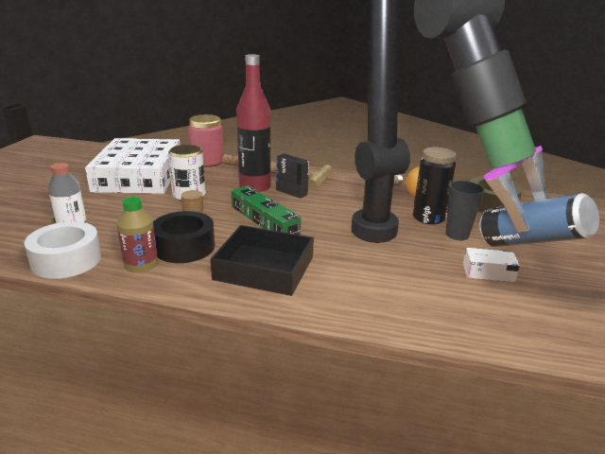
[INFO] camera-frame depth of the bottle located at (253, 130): 1087 mm
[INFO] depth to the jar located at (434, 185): 989 mm
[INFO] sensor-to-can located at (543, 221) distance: 592 mm
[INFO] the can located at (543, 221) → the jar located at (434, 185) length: 405 mm
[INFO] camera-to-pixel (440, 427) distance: 1400 mm
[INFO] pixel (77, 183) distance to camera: 944 mm
